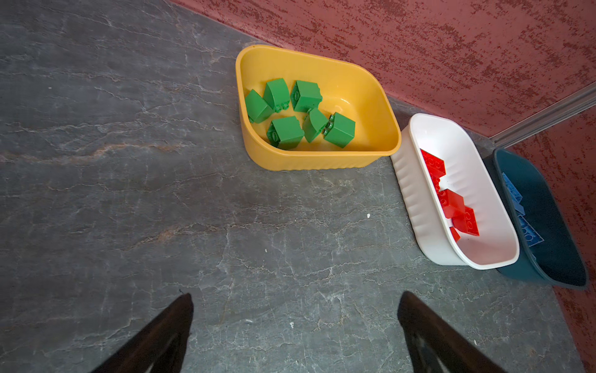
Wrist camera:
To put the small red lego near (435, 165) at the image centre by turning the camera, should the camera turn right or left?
right
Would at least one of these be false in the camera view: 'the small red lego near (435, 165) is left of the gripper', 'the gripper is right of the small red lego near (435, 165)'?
yes
